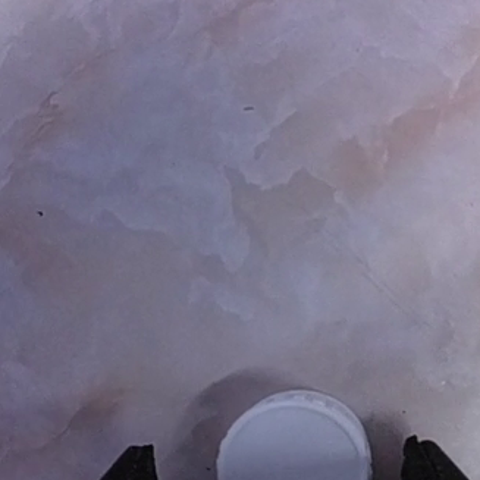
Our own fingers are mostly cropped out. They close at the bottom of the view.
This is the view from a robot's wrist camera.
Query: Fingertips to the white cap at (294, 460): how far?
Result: 0.3 in
